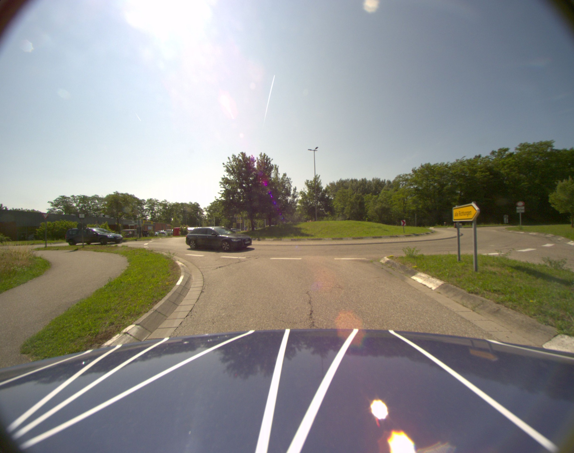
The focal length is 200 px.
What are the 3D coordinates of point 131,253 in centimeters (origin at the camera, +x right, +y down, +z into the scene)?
(-952, 148, 1224)

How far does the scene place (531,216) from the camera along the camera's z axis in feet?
155

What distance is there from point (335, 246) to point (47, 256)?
18.5m

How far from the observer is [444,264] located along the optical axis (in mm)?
6580

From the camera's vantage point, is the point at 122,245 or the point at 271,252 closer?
the point at 271,252

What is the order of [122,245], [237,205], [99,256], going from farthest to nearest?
1. [237,205]
2. [122,245]
3. [99,256]

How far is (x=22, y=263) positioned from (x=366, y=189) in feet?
268

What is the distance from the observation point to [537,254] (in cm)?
922

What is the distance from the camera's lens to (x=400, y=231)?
20.6 meters

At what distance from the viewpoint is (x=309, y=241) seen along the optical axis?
15372 mm

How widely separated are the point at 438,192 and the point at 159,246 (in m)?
52.7

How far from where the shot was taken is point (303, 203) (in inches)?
1376

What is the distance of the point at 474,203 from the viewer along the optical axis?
41.4 meters

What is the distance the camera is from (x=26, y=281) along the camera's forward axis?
6.83 m

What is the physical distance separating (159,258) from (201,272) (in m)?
4.04

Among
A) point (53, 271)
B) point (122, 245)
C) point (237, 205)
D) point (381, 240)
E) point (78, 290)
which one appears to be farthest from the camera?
point (237, 205)

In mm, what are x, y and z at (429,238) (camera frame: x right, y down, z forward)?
(11441, 781, 16330)

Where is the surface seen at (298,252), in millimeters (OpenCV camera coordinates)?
(588, 1408, 11807)

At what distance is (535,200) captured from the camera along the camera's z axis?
39.7 m

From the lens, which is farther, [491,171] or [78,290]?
[491,171]

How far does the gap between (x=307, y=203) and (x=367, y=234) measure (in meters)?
18.0

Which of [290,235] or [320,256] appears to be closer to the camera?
[320,256]

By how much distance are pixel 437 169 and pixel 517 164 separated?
16455 millimetres
